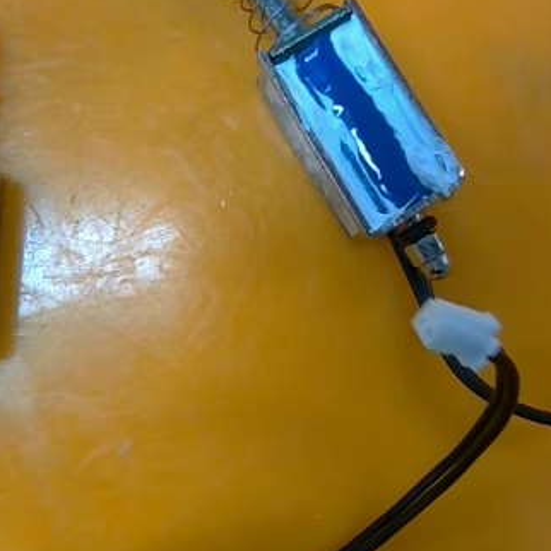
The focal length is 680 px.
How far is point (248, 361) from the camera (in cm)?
11.0
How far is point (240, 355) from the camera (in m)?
0.110
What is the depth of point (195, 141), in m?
0.106
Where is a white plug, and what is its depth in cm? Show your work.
Position in the image: (473, 339)
Endpoints: (418, 312), (498, 350)
Size in pixels = √((498 − 418)² + (350 − 312)²) = 89 px
Real size ≈ 1.4 cm
Depth = focal length × real size ÷ size in pixels = 680 × 1.4 ÷ 89 = 10.7 cm
